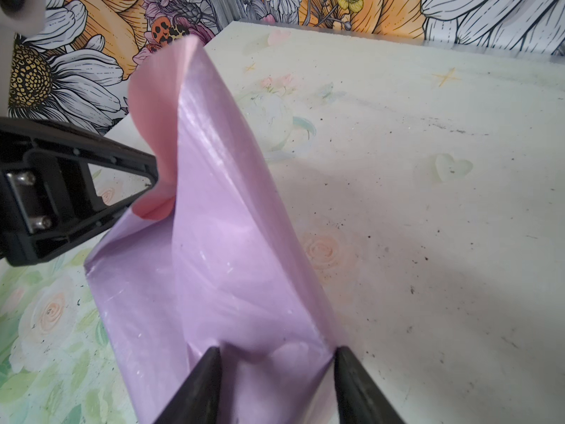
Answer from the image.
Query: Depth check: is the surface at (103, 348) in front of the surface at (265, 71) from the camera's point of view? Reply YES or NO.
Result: YES
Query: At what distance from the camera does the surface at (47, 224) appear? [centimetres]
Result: 12.0 centimeters
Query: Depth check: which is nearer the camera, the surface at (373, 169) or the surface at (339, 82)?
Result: the surface at (373, 169)
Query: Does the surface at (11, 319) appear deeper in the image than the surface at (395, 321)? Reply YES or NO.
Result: YES
